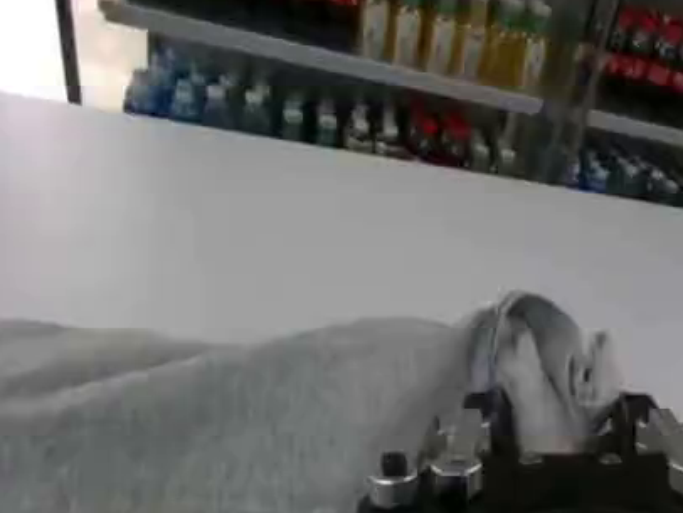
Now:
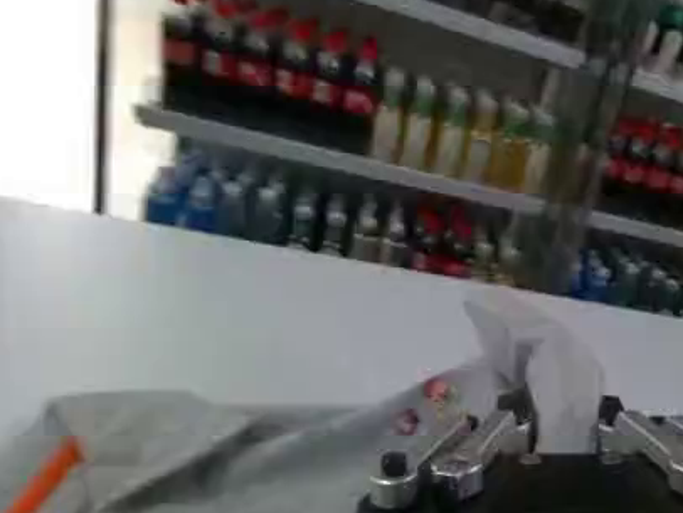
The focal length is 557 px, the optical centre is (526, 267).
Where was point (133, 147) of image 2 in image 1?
[101, 47]
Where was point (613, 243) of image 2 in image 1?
[612, 143]
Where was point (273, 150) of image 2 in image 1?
[254, 49]
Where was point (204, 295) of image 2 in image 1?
[208, 187]
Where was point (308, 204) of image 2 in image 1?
[297, 107]
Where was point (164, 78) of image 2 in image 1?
out of view
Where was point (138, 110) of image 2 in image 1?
[102, 4]
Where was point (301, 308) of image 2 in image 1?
[309, 200]
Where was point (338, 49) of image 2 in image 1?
out of view
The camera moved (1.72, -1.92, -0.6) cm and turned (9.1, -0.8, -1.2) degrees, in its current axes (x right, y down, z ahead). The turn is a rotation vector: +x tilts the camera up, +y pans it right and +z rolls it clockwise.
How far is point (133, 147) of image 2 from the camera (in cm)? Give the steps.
In image 1: (101, 47)
Lens distortion: small
With the camera's turn undone = (101, 47) rotated by (-9.1, 0.8, 1.2) degrees = (137, 138)
Parallax in y = 138 - 147 = -9 px, too small to triangulate
Estimated depth ≈ 127.6 cm
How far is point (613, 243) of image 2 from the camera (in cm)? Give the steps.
In image 1: (612, 143)
Lens distortion: small
With the camera's turn undone = (612, 143) rotated by (-9.1, 0.8, 1.2) degrees = (620, 235)
Parallax in y = 235 - 243 = -8 px, too small to triangulate
Estimated depth ≈ 167.5 cm
